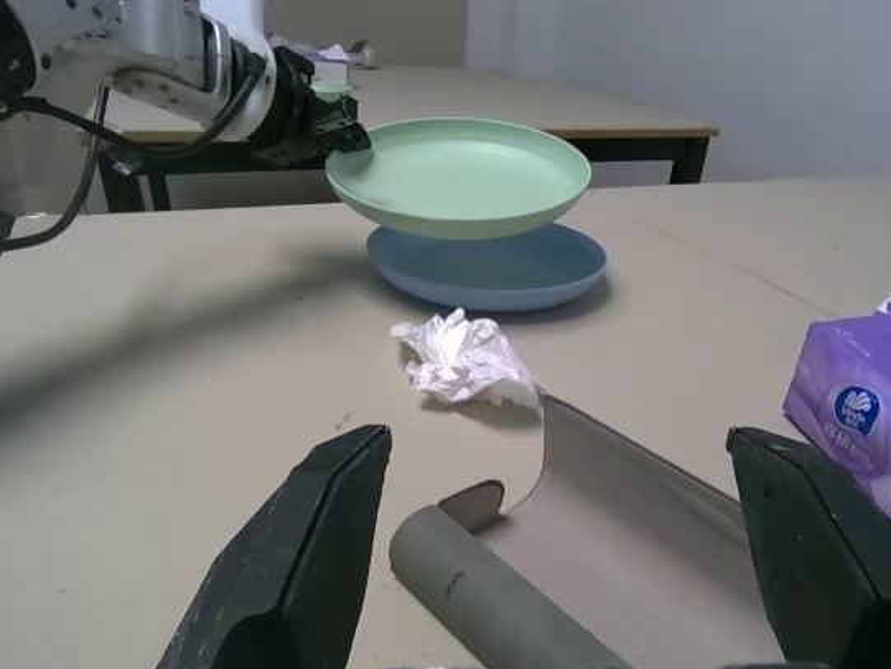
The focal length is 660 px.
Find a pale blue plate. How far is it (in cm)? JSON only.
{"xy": [488, 266], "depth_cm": 55.5}
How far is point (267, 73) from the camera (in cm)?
42.1
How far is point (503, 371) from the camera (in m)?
0.341
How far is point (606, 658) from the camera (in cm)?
20.2
